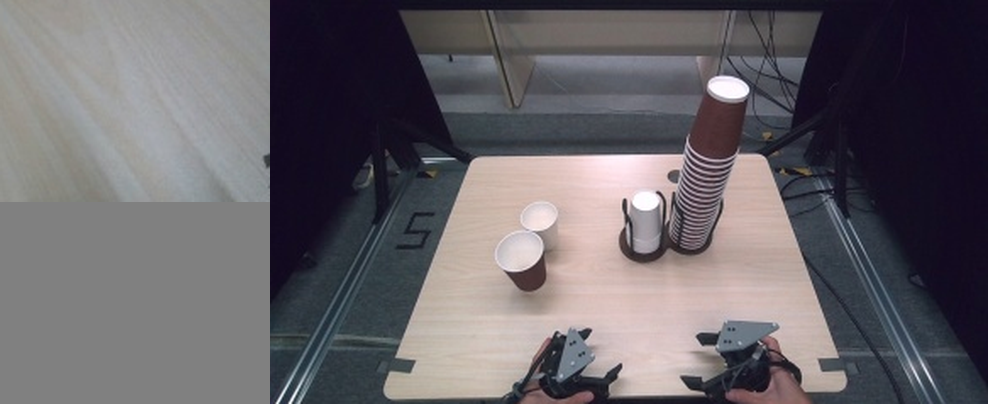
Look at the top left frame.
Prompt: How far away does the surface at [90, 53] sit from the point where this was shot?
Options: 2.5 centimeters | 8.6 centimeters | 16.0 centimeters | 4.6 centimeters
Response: 16.0 centimeters

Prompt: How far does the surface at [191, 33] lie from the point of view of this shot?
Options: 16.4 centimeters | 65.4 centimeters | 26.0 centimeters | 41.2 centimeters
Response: 16.4 centimeters

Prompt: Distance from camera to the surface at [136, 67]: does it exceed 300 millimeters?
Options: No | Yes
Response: No

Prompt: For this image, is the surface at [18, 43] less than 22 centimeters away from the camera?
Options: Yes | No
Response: Yes

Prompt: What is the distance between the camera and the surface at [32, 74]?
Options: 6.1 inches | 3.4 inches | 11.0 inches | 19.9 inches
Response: 6.1 inches

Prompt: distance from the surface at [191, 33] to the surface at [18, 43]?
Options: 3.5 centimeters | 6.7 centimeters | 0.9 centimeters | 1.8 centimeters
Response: 6.7 centimeters

